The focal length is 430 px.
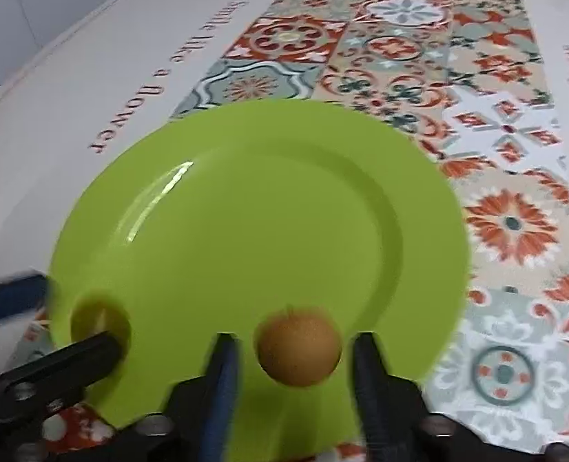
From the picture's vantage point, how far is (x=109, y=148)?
0.301 meters

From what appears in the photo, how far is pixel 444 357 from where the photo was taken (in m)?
0.179

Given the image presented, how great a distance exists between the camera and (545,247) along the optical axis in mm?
206

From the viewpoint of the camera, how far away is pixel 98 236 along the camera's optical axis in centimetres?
22.7

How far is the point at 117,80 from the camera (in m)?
0.366

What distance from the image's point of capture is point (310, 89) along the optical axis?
1.030 ft

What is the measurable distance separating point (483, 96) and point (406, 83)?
2.45 inches

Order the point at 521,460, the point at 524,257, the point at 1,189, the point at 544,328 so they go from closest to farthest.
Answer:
the point at 521,460 → the point at 544,328 → the point at 524,257 → the point at 1,189

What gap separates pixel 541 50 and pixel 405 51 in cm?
14.9

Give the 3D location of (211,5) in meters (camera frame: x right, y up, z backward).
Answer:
(-0.090, 0.271, -0.455)

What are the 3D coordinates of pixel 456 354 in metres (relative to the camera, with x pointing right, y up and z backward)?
(0.079, -0.057, -0.178)

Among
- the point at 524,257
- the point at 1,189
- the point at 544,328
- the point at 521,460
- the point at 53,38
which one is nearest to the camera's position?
the point at 521,460

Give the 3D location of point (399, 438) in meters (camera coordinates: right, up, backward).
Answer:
(0.022, -0.039, -0.072)

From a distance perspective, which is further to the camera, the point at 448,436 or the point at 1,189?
the point at 1,189

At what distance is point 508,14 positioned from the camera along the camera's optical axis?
0.388 meters

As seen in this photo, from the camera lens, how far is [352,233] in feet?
0.717

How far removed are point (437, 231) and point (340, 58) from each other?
0.205 metres

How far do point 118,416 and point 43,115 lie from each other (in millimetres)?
317

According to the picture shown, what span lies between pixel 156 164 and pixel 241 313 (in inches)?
4.55

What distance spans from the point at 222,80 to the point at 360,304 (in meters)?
0.233

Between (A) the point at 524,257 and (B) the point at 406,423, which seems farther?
(A) the point at 524,257

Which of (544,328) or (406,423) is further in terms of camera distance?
(544,328)

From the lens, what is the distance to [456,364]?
6.89 inches
